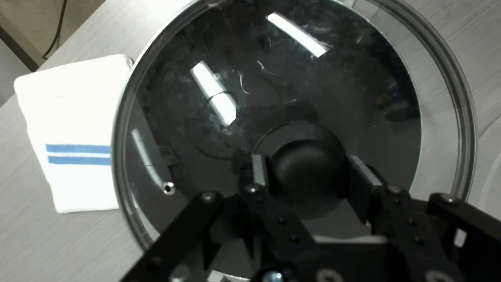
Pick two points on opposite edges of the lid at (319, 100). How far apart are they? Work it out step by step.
Actual size ≈ 25.4 cm
Opposite edges: (114, 133), (464, 78)
Size in pixels = sqrt((464 - 114)^2 + (133 - 78)^2) = 354 px
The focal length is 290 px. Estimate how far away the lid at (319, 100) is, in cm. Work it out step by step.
Depth = focal length * actual size / size in pixels = 290 * 25.4 / 354 = 20.8 cm
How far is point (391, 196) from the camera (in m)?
0.120
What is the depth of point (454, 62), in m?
0.201
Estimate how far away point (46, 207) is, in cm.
38.0
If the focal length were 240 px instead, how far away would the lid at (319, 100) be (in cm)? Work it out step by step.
Depth = focal length * actual size / size in pixels = 240 * 25.4 / 354 = 17.2 cm
